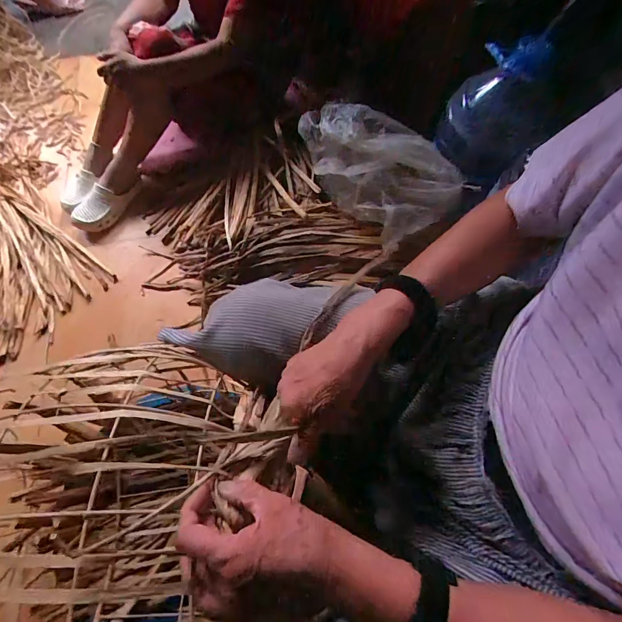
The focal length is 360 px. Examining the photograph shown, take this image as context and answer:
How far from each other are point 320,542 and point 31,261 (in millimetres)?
1099

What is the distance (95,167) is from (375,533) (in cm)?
114.2

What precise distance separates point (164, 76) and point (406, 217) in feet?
2.25

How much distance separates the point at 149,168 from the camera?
1104mm

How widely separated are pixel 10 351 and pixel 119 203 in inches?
19.29

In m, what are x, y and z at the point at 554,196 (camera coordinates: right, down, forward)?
(0.216, -0.102, 0.316)

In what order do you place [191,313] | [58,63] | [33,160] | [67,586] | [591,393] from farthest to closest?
[58,63]
[33,160]
[191,313]
[67,586]
[591,393]

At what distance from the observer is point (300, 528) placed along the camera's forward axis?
0.29 m

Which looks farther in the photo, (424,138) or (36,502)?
(424,138)

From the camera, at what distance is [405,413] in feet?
1.39

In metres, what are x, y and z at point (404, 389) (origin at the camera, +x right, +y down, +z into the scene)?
(0.113, 0.094, 0.430)

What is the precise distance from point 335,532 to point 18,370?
3.141ft

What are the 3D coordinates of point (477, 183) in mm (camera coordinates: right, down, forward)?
(387, -297, 828)

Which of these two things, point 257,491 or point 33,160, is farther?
point 33,160

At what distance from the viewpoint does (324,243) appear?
3.070 feet

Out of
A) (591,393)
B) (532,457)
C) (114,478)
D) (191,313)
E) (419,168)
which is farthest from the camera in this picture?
(191,313)

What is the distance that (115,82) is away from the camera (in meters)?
0.86

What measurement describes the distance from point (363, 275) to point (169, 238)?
566 mm

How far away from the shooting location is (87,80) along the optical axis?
126.4cm

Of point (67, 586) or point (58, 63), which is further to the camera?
point (58, 63)

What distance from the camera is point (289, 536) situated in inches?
11.14

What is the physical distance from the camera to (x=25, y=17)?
137.2cm

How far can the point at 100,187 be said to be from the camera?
100.7 cm
